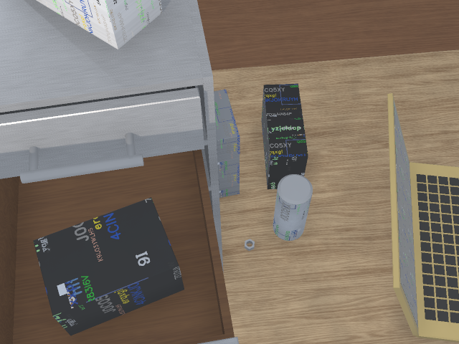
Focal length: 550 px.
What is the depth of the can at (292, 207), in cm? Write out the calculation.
Actual size ≈ 4.9 cm
Edge pixels: (275, 205), (307, 209)
Size in the image = √((307 - 275)² + (209 - 205)²) = 32 px
Depth = focal length · actual size / size in the image = 550 · 4.9 / 32 = 84.2 cm
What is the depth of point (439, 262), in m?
0.886
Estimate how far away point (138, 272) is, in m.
0.515
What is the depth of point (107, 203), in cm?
62.9
